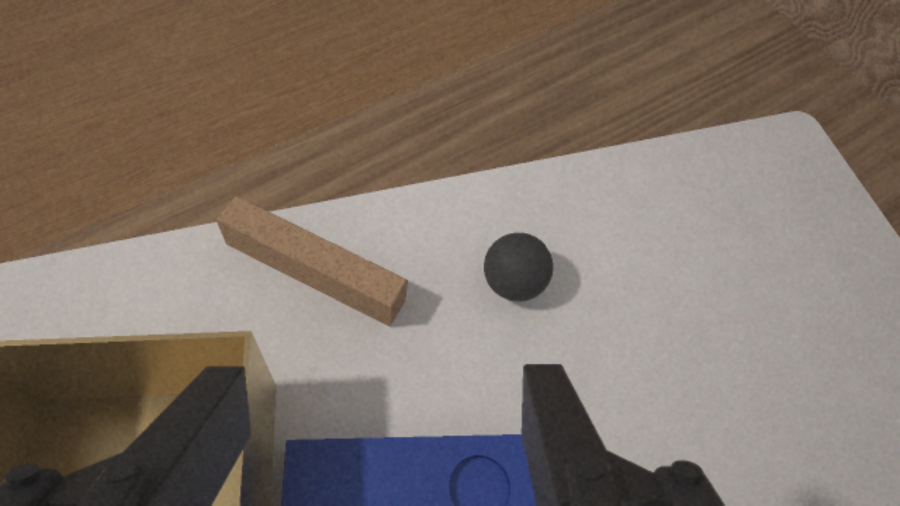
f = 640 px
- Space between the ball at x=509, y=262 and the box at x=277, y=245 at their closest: 5 cm
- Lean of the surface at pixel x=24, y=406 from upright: 0°
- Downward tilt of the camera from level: 61°
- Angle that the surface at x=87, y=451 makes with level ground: 0°
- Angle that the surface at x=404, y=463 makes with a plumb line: 90°
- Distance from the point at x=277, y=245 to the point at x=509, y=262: 13 cm
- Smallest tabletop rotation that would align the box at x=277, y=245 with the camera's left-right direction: 26°
